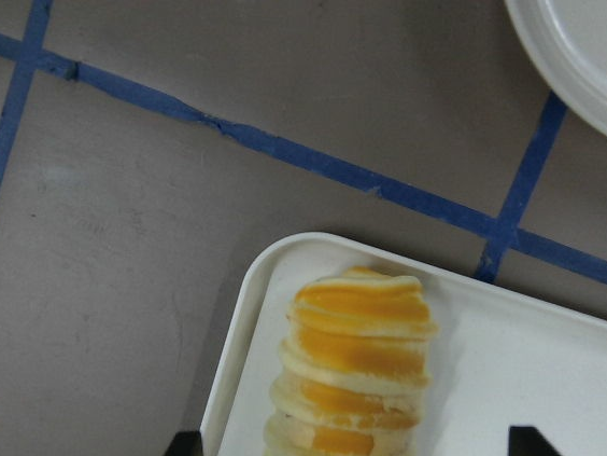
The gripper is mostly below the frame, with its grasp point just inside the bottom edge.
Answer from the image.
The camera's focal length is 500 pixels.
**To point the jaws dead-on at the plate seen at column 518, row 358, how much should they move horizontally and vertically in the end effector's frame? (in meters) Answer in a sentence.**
To aim the arm at the plate seen at column 518, row 358, jog it 0.083 metres to the right and 0.005 metres up.

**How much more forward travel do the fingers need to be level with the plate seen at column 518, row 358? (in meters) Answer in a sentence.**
Moving straight along its axis, the tool tip reaches the level of the plate seen at column 518, row 358 after 0.076 metres.

